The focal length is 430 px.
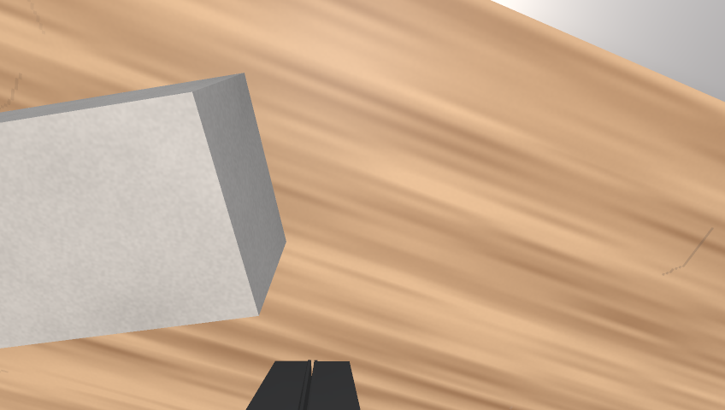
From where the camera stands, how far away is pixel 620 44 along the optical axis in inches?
3.44

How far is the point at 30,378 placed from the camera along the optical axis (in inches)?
4.77

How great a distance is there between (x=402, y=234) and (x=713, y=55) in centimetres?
7.4

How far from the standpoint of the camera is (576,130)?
3.67 inches

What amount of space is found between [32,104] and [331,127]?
0.064m

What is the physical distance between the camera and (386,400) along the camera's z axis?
12.3 centimetres

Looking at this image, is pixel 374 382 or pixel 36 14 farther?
pixel 374 382

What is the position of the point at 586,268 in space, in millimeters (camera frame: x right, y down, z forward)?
(56, 16, 106)

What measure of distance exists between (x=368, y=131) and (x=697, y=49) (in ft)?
0.227

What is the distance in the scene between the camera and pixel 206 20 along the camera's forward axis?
85 mm

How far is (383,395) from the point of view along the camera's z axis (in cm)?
12.3

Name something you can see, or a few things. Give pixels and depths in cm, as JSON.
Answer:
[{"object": "block", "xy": [134, 213], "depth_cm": 7.0}]

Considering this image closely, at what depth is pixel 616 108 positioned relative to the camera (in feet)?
0.300

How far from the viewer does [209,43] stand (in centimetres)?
8.7

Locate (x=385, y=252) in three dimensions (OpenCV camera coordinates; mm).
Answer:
(6, 12, 105)

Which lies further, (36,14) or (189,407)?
(189,407)

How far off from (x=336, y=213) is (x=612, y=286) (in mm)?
72
